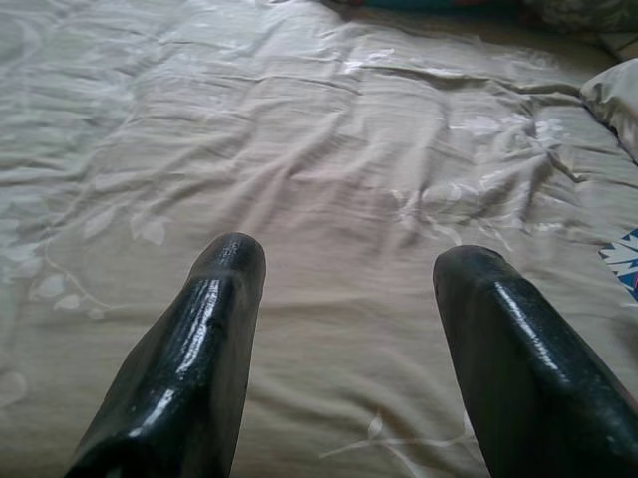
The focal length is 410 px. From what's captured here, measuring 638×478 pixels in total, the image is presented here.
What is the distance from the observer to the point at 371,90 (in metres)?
0.60

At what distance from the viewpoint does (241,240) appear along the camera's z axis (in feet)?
0.32

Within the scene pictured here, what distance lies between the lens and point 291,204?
389mm

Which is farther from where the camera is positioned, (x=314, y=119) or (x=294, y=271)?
(x=314, y=119)

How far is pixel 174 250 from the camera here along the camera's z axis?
1.084 feet

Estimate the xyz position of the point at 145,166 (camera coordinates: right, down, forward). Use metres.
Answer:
(-0.173, -0.070, 0.395)

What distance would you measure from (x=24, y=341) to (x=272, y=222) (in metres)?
0.20

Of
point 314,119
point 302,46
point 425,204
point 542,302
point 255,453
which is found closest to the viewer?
point 542,302

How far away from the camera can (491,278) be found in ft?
0.25

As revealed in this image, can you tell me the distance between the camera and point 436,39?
2.544 ft

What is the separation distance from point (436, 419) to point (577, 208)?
33.8cm

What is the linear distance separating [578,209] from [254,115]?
402 mm

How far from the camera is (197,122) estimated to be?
46.4 cm

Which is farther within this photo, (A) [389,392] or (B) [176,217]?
(B) [176,217]

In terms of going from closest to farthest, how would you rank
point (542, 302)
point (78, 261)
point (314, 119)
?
point (542, 302)
point (78, 261)
point (314, 119)

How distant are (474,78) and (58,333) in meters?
0.68

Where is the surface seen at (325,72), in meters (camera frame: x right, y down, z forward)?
(0.006, -0.251, 0.609)

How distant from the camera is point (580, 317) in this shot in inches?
13.49

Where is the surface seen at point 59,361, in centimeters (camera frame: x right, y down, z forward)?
(-16.8, 8.0, 25.6)

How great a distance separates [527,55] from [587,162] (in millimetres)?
347

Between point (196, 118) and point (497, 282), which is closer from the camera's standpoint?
point (497, 282)

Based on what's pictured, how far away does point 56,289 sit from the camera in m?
0.29

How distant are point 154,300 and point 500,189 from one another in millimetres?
378
